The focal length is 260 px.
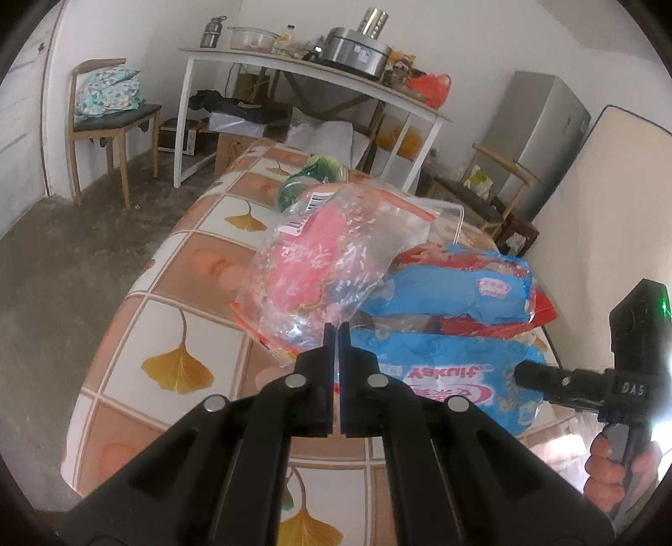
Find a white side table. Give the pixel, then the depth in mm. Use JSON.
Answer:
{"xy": [322, 72], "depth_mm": 773}

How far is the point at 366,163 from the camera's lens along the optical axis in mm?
1692

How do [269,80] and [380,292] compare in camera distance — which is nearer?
[380,292]

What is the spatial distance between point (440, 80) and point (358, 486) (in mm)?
1479

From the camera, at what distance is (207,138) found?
1454 mm

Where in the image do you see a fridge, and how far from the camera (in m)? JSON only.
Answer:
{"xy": [542, 143], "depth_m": 1.348}

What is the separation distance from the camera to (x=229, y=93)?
1.354m

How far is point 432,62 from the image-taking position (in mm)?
1567

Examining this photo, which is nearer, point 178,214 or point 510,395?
point 510,395

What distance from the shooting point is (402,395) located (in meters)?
0.071

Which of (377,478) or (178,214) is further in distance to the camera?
(178,214)

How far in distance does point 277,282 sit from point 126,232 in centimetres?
107.7

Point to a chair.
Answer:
(109,122)

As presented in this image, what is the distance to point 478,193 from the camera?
177.3cm

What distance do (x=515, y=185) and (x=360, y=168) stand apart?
4.155 ft

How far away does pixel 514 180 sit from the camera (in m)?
1.595

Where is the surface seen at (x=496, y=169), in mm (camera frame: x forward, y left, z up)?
(1733, -1314, 813)

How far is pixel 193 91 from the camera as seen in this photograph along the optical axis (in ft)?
4.735

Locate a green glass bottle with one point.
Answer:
(311, 181)

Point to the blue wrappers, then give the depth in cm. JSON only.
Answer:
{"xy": [454, 370], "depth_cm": 16.8}

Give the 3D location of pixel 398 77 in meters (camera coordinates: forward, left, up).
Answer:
(0.900, -0.272, 0.851)

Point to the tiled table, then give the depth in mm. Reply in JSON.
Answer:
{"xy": [185, 311], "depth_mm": 184}

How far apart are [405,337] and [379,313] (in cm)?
3.4
